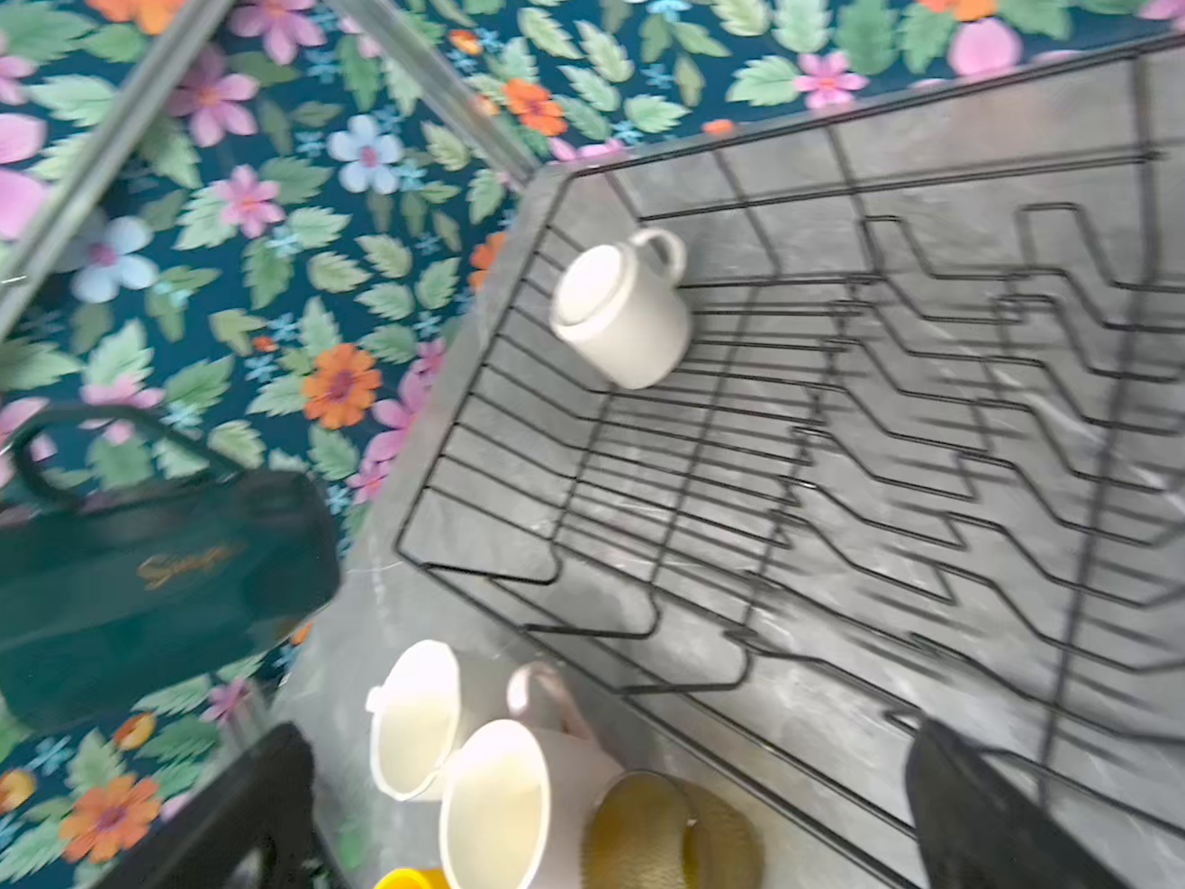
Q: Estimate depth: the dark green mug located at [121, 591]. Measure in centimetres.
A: approx. 22.6 cm
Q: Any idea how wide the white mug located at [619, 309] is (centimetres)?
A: approx. 10.7 cm
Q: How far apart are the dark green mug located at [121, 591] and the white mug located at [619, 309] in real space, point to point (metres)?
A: approx. 0.313 m
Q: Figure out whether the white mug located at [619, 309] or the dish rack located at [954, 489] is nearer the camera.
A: the dish rack
